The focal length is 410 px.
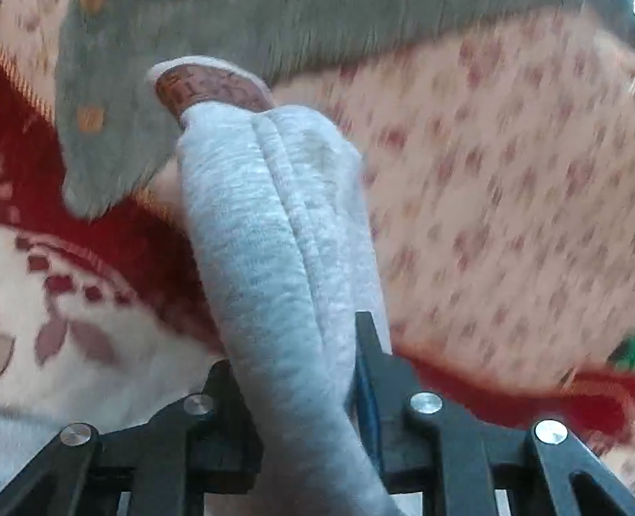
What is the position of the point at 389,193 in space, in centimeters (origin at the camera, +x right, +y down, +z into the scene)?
(8.2, -7.3, 46.1)

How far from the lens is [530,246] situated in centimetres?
55.8

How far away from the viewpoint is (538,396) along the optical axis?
2.075ft

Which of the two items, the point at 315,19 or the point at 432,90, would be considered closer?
the point at 315,19

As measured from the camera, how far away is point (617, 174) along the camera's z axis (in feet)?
1.760

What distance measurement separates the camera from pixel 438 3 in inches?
14.24

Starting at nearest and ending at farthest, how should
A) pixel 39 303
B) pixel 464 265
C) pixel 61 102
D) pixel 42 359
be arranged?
pixel 42 359
pixel 39 303
pixel 61 102
pixel 464 265

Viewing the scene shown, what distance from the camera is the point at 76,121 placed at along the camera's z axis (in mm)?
326

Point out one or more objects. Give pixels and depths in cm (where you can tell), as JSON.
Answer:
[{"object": "brown label", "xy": [215, 89]}, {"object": "light grey sweatpants", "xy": [275, 236]}, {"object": "pink floral bedspread", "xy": [482, 182], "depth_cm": 49.0}]

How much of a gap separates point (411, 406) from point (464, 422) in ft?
0.038

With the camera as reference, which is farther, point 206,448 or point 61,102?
point 61,102

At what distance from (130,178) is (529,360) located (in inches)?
25.39

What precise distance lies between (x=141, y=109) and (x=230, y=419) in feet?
1.093

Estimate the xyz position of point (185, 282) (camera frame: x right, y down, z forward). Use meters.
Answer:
(-0.134, 0.026, 0.403)

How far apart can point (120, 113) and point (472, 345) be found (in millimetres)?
537

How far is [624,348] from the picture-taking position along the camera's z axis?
72.3 centimetres

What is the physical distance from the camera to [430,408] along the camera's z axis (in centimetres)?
7.9

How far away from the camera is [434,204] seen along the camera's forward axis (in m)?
0.481
